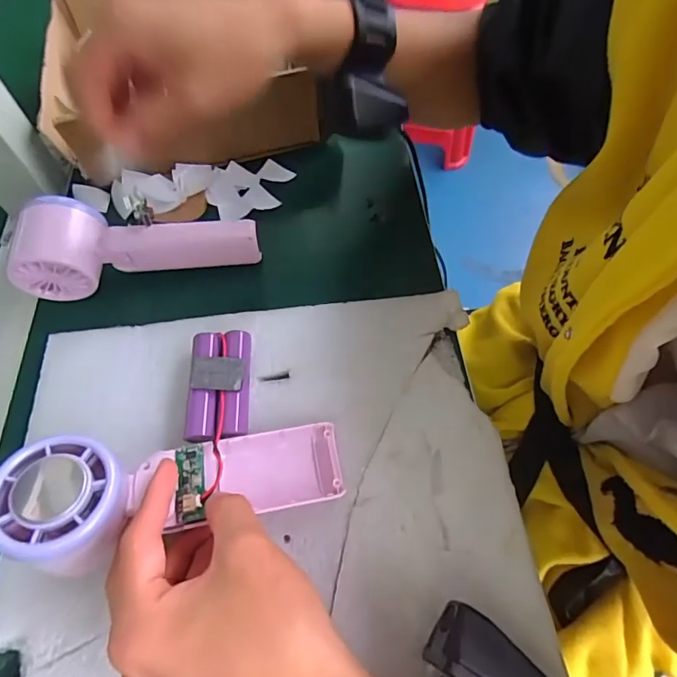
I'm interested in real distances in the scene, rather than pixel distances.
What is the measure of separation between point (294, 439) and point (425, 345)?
10.8 centimetres

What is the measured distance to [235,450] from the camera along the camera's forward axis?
27.4 cm

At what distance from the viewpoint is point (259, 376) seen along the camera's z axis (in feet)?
1.026

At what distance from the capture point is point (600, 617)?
0.362 metres

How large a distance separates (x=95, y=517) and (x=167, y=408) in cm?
8.4

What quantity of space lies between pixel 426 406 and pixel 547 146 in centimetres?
21.4

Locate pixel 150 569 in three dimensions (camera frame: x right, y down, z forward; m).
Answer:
(-0.078, 0.095, 0.207)

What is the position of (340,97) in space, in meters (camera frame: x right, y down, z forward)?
(0.002, -0.154, 0.287)

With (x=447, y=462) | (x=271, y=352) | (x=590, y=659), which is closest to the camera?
(x=447, y=462)

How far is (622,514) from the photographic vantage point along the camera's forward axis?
0.275 m

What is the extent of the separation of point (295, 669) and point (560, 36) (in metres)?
0.350

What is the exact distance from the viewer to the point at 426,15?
31.9 cm

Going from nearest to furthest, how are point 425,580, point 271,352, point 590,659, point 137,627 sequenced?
point 137,627
point 425,580
point 271,352
point 590,659

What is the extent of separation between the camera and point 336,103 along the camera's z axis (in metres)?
0.292

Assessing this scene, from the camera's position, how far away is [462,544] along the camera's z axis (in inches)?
10.25

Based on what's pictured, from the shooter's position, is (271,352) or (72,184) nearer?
(271,352)

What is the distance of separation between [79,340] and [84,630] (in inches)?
6.58

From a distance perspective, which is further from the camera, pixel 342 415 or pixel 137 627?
pixel 342 415

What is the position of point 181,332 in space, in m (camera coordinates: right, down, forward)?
(-0.105, -0.005, 0.322)

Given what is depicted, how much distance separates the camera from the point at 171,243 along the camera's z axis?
0.329m

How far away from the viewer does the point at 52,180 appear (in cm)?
38.0

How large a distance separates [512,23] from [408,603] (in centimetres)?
34.8

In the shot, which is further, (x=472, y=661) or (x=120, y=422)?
(x=120, y=422)
